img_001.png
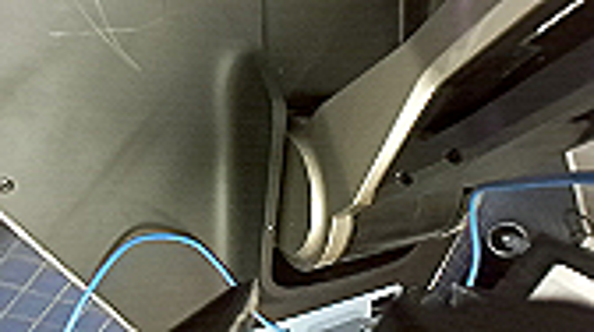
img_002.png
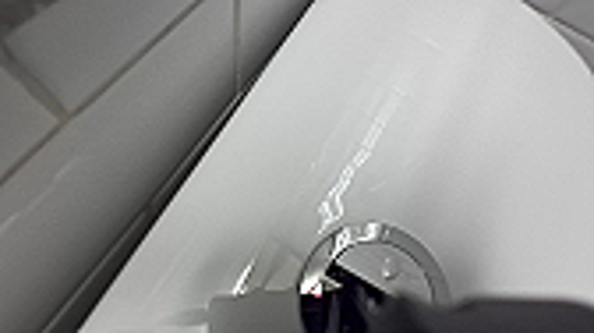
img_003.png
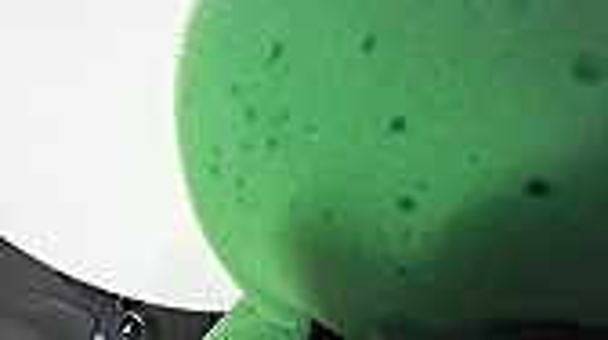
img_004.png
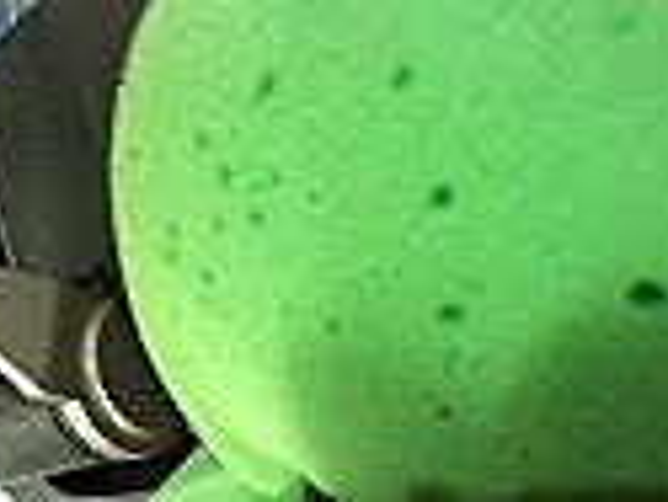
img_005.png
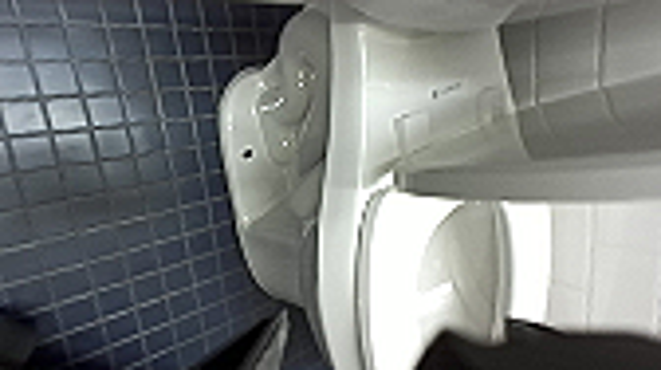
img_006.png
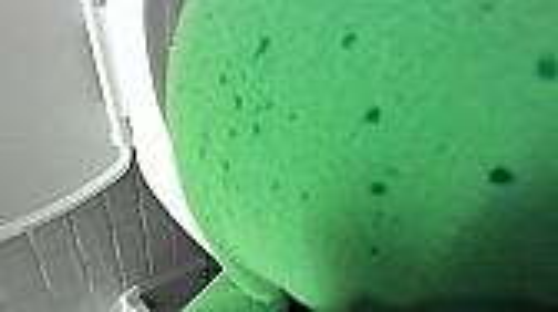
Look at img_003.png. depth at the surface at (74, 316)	33 inches
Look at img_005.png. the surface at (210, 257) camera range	27 inches
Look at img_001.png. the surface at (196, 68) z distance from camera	9 inches
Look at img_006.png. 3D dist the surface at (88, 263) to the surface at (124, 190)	8 inches
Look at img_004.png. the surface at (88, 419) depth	11 inches
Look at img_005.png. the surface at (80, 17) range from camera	21 inches
